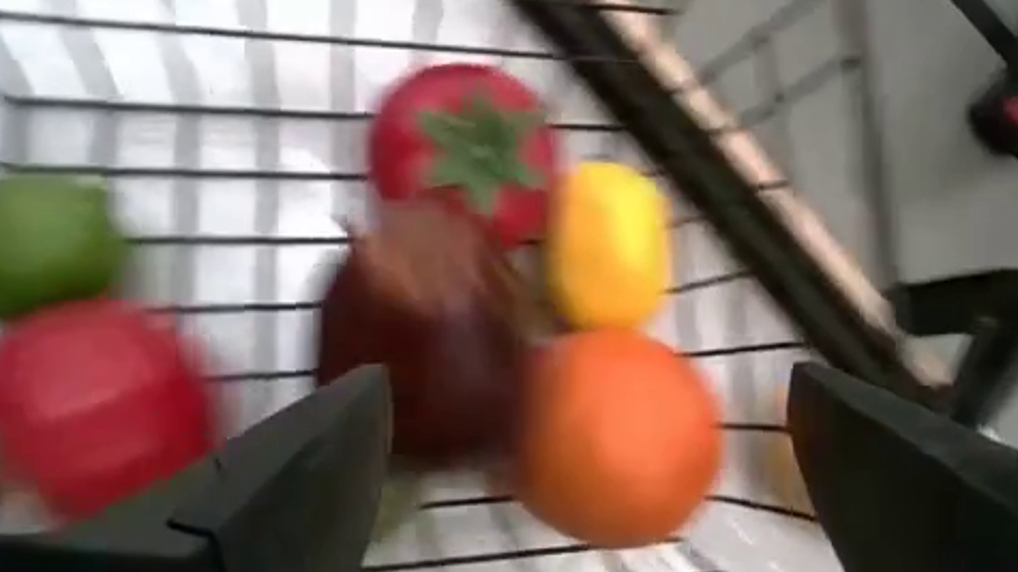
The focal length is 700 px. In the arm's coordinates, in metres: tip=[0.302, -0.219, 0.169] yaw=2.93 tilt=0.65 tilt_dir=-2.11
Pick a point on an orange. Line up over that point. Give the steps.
Orange: at (620, 448)
Spot straight below the gripper: (502, 416)
Gap right in the image ≈ 0.045 m
Gap up in the image ≈ -0.008 m
Image right, in the arm's axes = (cos(yaw), sin(yaw)) = (cos(2.93), sin(2.93)) = (-0.978, 0.210)
Image up, in the arm's axes = (-sin(yaw), cos(yaw)) = (-0.210, -0.978)
Move = gap right × image right + gap up × image up = 0.045 × (-0.978, 0.210) + (-0.008) × (-0.210, -0.978) = (-0.042, 0.017) m
Target = tip + move = (0.302, -0.219) + (-0.042, 0.017) = (0.260, -0.202) m
Length of the move = √((-0.042)² + 0.017²) = 0.045 m
Already lined up (within 0.02 m)? 0.045 ≥ 0.02, so no
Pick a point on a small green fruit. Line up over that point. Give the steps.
Small green fruit: at (31, 241)
Spot straight below the gripper: (502, 416)
Gap right in the image ≈ -0.132 m
Gap up in the image ≈ 0.051 m
Image right, in the arm's axes = (cos(yaw), sin(yaw)) = (cos(2.93), sin(2.93)) = (-0.978, 0.210)
Image up, in the arm's axes = (-sin(yaw), cos(yaw)) = (-0.210, -0.978)
Move = gap right × image right + gap up × image up = -0.132 × (-0.978, 0.210) + 0.051 × (-0.210, -0.978) = (0.118, -0.078) m
Target = tip + move = (0.302, -0.219) + (0.118, -0.078) = (0.420, -0.297) m
Length of the move = √(0.118² + (-0.078)²) = 0.141 m
Already lined up (within 0.02 m)? 0.141 ≥ 0.02, so no
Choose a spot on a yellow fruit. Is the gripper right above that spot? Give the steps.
Yellow fruit: at (611, 223)
Spot straight below the gripper: (502, 416)
Gap right in the image ≈ 0.048 m
Gap up in the image ≈ 0.069 m
Image right, in the arm's axes = (cos(yaw), sin(yaw)) = (cos(2.93), sin(2.93)) = (-0.978, 0.210)
Image up, in the arm's axes = (-sin(yaw), cos(yaw)) = (-0.210, -0.978)
Move = gap right × image right + gap up × image up = 0.048 × (-0.978, 0.210) + 0.069 × (-0.210, -0.978) = (-0.061, -0.057) m
Target = tip + move = (0.302, -0.219) + (-0.061, -0.057) = (0.241, -0.276) m
Length of the move = √((-0.061)² + (-0.057)²) = 0.083 m
Lined up (within 0.02 m)? 0.083 ≥ 0.02, so no
